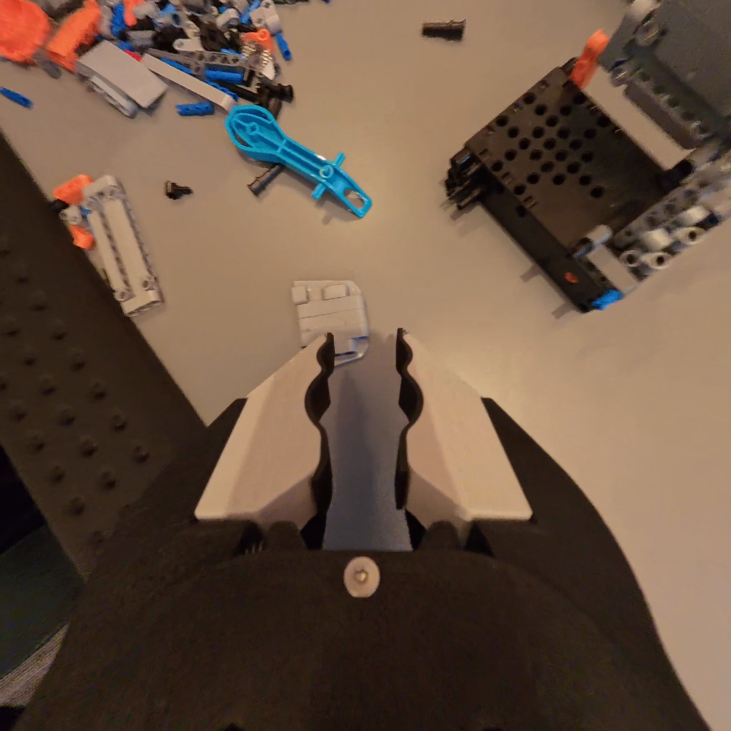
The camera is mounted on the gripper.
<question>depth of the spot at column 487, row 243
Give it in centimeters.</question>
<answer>17.1cm</answer>
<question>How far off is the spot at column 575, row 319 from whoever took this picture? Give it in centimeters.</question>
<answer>16.3cm</answer>
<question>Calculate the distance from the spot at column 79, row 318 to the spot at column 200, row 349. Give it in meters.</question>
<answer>0.067m</answer>
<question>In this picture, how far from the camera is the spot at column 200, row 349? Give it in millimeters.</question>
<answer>187mm</answer>
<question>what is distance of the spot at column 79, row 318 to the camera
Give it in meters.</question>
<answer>0.177m</answer>
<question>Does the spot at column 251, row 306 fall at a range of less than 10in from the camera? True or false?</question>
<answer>true</answer>
